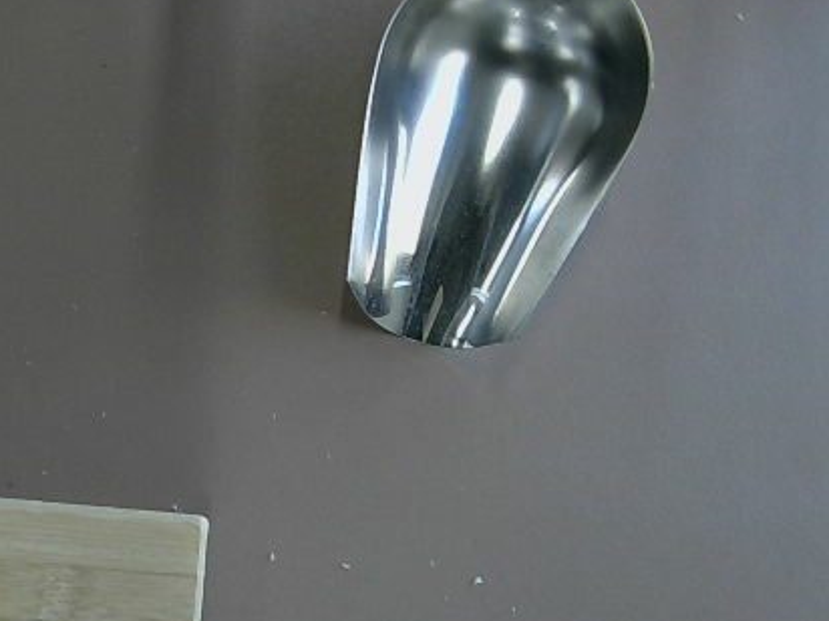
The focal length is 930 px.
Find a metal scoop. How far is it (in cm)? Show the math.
Position in the image: (510, 89)
Edge pixels: (376, 63), (637, 121)
Size in the image = sqrt((637 - 376)^2 + (121 - 63)^2) = 267 px
Real size ≈ 9.4 cm
Depth = focal length * real size / size in the image = 930 * 9.4 / 267 = 32.7 cm
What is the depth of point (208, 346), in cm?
36.7
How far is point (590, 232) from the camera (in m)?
0.366
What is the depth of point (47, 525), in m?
0.349
